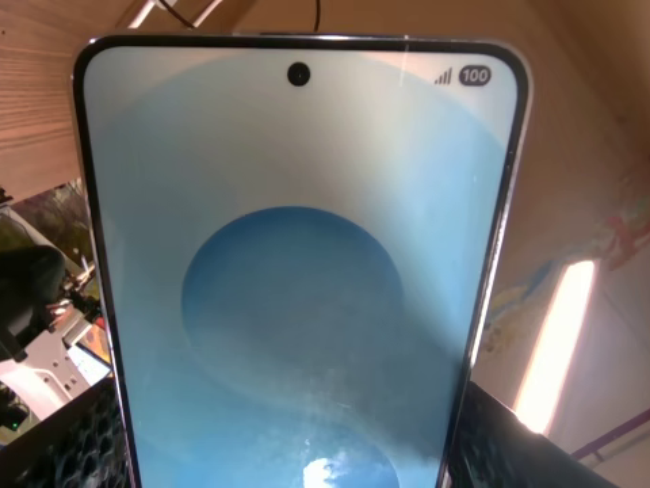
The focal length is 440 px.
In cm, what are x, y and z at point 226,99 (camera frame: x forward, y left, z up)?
(6.8, 1.5, 2.3)

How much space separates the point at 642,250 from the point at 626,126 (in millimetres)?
1467

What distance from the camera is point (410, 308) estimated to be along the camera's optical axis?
0.265ft

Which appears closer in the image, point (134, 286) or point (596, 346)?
point (134, 286)

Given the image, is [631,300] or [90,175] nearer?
[90,175]

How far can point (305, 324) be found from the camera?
81 millimetres

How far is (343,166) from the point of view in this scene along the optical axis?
7.2 cm

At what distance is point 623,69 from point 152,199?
0.857m

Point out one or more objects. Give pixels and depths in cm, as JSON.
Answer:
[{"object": "phone", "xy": [295, 271], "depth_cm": 7.7}]

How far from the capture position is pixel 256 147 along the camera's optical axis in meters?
0.070

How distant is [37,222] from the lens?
2343mm

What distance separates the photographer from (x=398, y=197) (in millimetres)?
74

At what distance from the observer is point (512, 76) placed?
0.069 meters

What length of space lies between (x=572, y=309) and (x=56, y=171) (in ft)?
6.324

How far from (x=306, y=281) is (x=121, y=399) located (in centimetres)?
4.5

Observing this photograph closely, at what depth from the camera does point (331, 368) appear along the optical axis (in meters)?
0.084

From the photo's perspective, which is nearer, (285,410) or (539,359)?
(285,410)

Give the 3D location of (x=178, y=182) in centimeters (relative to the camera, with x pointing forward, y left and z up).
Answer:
(7.1, 2.4, 1.0)
